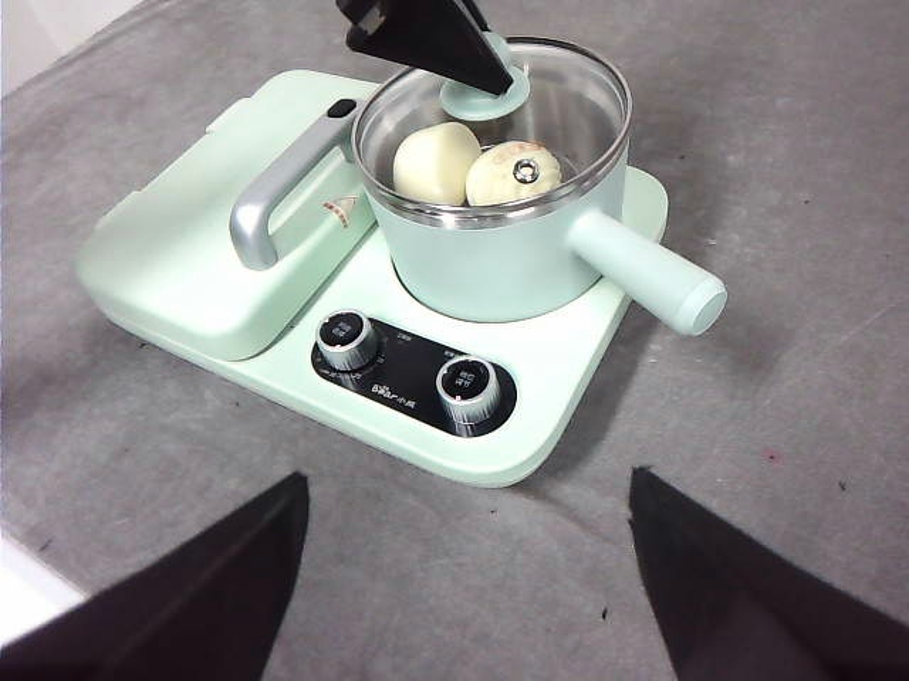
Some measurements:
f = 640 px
fingertips to the smooth bun at [433, 161], forward component along the gripper's pointing direction only?
28.9 cm
Before approaching the smooth bun at [433, 161], how far must I move horizontally and vertically to be lined up?
left: 1.9 cm / up: 3.3 cm
In the left-right direction, how far is the ribbed bun at [507, 176] from the fingers?
right: 2.2 cm
How far away does the ribbed bun at [507, 176] sit from the point where this was shot?
34.5 cm
In the tool frame, what's the up-or-down component of the offset to the ribbed bun at [507, 176] from the tool axis?
up: 2.9 cm
